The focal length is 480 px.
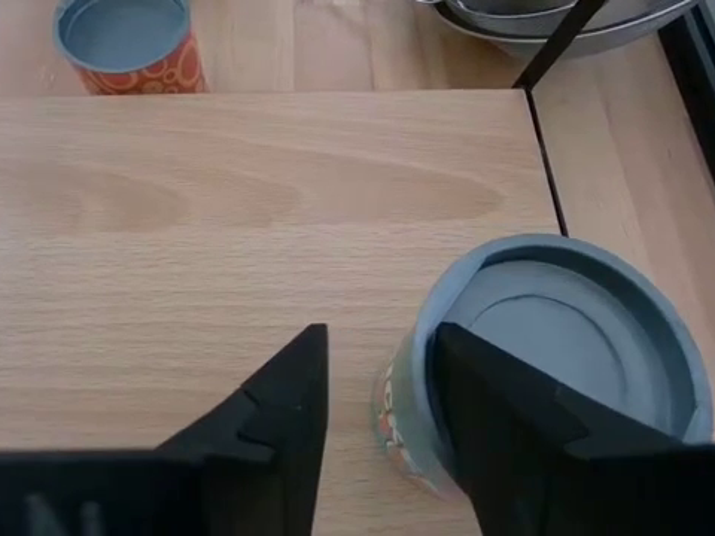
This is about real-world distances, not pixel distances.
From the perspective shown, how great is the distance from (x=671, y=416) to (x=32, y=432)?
19.7 centimetres

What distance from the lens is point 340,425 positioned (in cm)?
17.9

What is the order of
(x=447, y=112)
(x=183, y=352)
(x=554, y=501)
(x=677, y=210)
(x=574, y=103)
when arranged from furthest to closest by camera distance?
(x=574, y=103), (x=677, y=210), (x=447, y=112), (x=183, y=352), (x=554, y=501)

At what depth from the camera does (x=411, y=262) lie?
20.5 centimetres

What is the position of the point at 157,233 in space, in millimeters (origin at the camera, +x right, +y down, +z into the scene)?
(-84, -15, 200)

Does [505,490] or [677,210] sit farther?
[677,210]

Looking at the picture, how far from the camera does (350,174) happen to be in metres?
0.217

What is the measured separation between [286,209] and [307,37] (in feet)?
0.496

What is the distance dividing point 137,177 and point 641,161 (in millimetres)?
276

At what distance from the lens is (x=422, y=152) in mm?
224

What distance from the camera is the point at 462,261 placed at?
0.114m

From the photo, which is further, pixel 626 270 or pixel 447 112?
pixel 447 112

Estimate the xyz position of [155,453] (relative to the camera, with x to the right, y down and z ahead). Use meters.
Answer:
(-0.015, 0.014, 0.035)

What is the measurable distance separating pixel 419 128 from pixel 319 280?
0.292ft

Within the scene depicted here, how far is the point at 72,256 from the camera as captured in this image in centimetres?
19.4

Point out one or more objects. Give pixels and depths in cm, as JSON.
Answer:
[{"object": "blue-topped can", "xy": [560, 350], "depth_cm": 11.5}]

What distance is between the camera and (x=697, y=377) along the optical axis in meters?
0.108

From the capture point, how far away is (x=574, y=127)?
294mm
